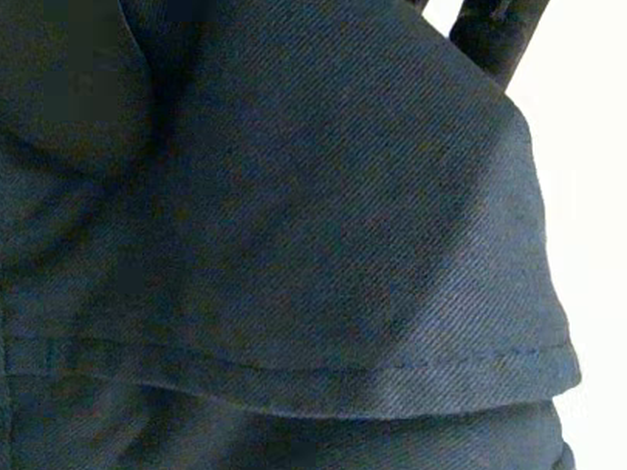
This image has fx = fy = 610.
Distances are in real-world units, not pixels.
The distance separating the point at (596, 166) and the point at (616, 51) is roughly 10.8 cm.
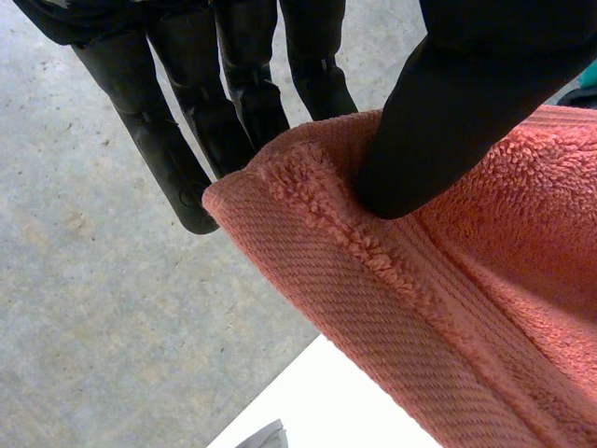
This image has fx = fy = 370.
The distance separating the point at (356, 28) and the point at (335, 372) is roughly 67.6 cm.
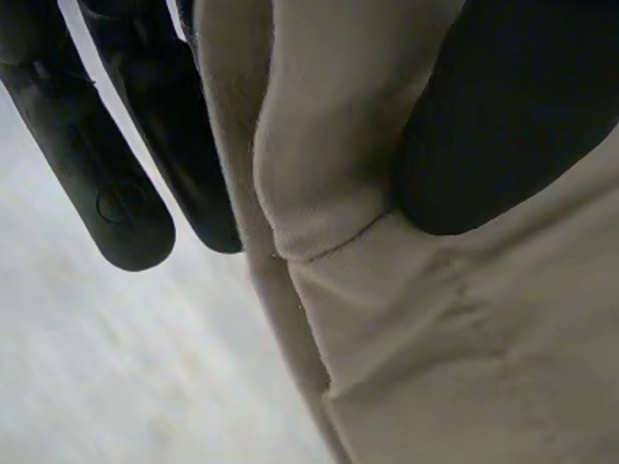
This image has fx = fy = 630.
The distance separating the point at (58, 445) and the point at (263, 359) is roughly 19.7 cm.
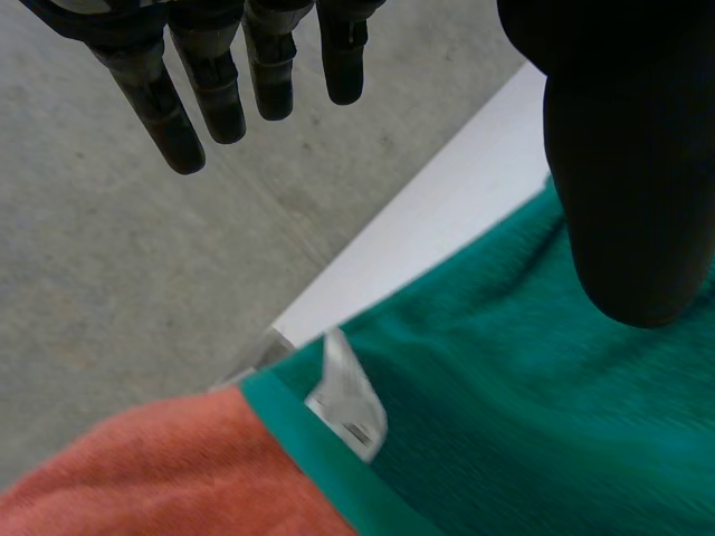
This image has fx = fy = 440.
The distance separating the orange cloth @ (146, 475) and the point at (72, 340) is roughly 39.7 cm.
